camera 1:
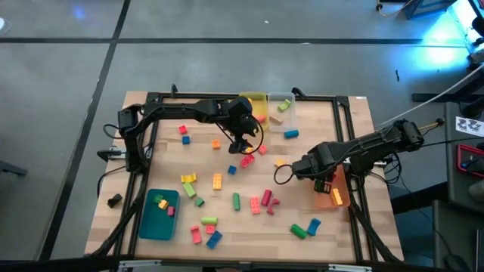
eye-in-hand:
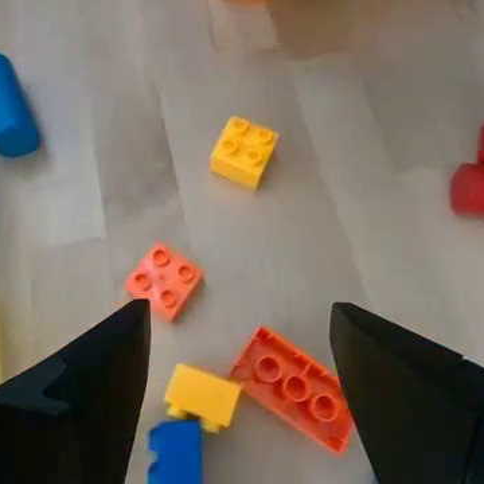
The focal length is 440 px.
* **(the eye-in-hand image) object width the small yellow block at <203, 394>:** 0.020 meters
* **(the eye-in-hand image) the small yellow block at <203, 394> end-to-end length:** 0.032 meters
